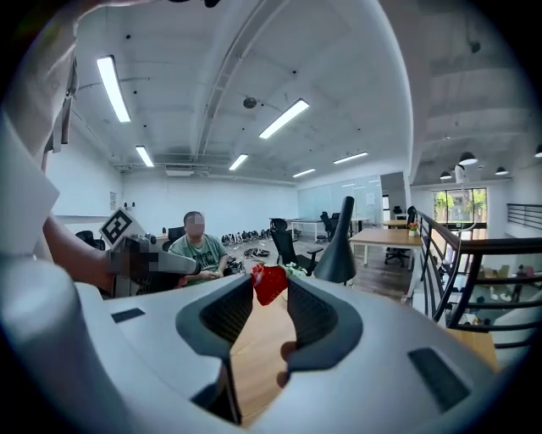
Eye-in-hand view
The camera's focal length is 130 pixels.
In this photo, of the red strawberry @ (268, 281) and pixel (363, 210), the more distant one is pixel (363, 210).
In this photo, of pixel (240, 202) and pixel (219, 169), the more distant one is pixel (240, 202).
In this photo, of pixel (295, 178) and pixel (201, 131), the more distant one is pixel (295, 178).
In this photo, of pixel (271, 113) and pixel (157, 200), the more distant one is pixel (157, 200).
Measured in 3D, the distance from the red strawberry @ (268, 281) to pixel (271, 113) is 12 feet.
